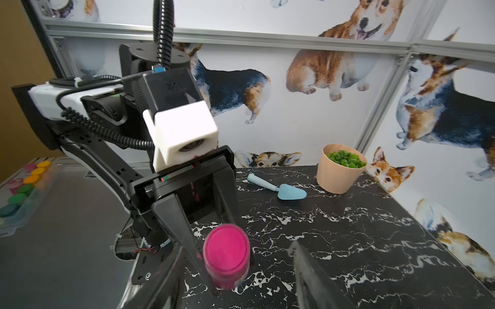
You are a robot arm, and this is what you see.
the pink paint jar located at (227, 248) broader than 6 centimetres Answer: no
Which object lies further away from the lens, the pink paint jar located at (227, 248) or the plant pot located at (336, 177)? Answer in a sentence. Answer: Between the pink paint jar located at (227, 248) and the plant pot located at (336, 177), the greater distance from the camera belongs to the plant pot.
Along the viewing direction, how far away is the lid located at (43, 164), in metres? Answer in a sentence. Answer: The z-distance from the camera to the lid located at (43, 164) is 0.583 metres.
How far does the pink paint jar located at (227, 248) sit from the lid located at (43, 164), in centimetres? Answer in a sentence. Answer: The lid located at (43, 164) and the pink paint jar located at (227, 248) are 80.6 centimetres apart.
